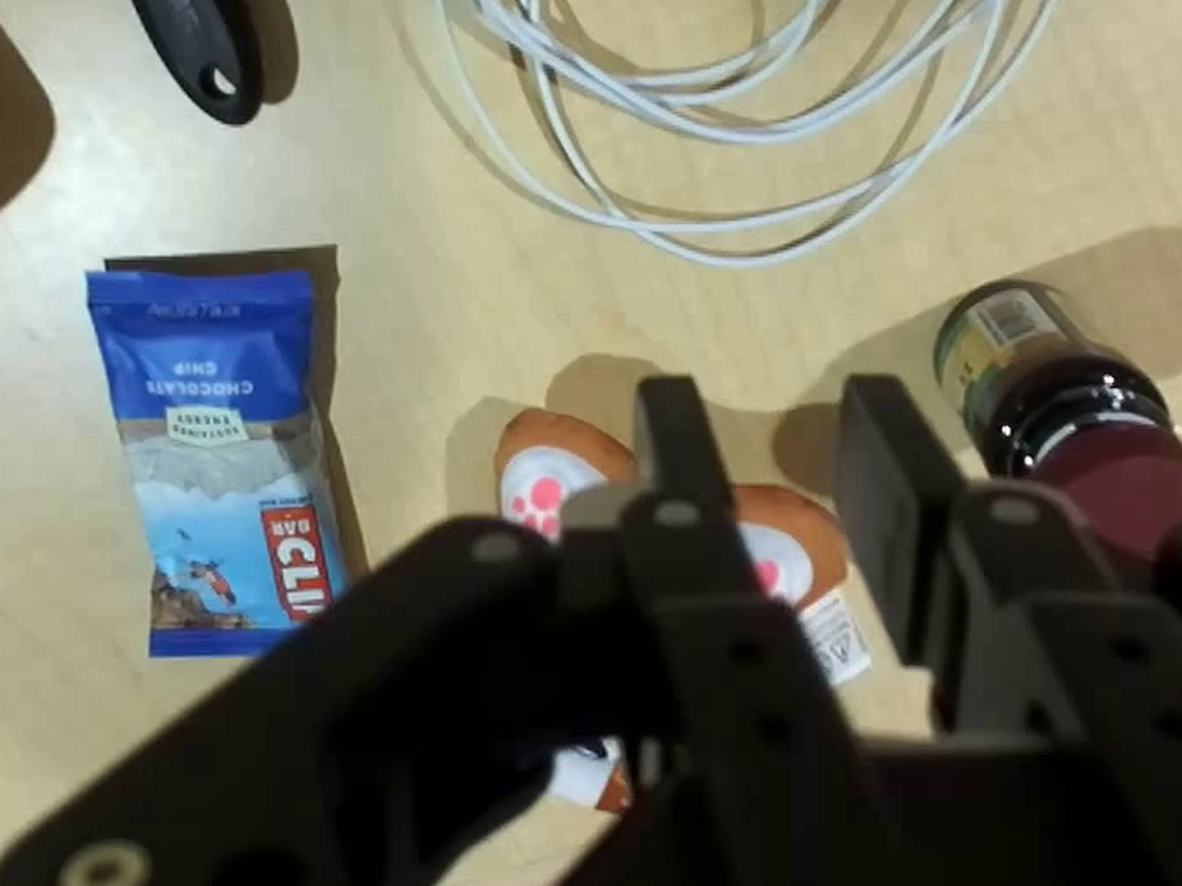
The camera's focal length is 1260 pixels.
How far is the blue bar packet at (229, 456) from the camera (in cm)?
41.4
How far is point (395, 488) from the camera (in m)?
0.423
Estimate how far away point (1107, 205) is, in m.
0.375
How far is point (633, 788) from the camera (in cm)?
10.3
